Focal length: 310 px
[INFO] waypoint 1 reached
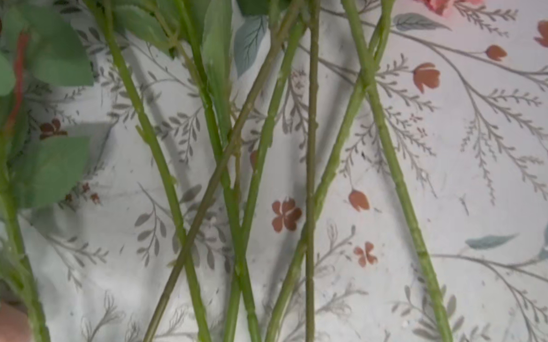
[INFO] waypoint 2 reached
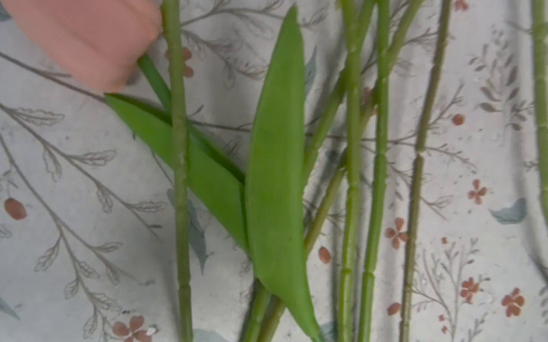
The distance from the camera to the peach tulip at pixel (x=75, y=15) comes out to 8.2 centimetres.
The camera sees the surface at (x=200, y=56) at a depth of 12.4 centimetres.
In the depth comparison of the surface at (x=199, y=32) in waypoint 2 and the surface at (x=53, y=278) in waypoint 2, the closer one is the surface at (x=53, y=278) in waypoint 2.
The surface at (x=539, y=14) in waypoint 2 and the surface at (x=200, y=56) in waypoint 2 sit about 18.6 centimetres from each other.
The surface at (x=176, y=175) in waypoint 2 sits 11.2 centimetres from the camera.
